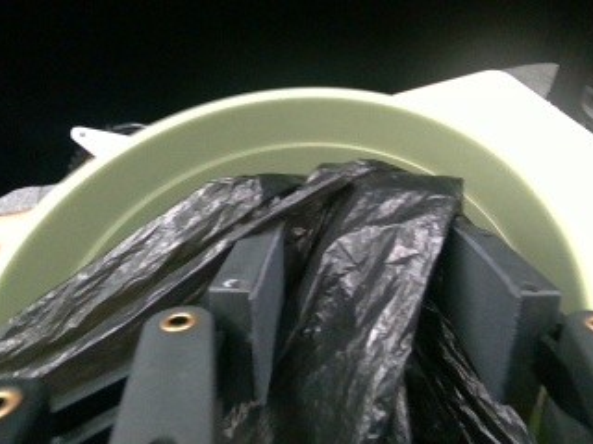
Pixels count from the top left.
Query: Depth difference? point column 50, row 110 vs. point column 410, row 128.
Result: Just about 0.930 m.
Query: how much further is point column 560, row 61 than point column 516, row 232 from the cam
Result: Roughly 1.173 m.
Query: Distance of point column 208, row 69 from the lens?
Result: Somewhere near 1.137 m.
Query: Is it point column 321, row 95 or point column 508, row 195 that's closer to the camera?
Result: Point column 508, row 195 is closer.
Query: how far away is point column 50, row 110 from point column 560, row 61
Result: Roughly 1.615 m.
Query: Any idea how far point column 321, row 95 is from point column 208, row 69?
Result: approx 1.024 m
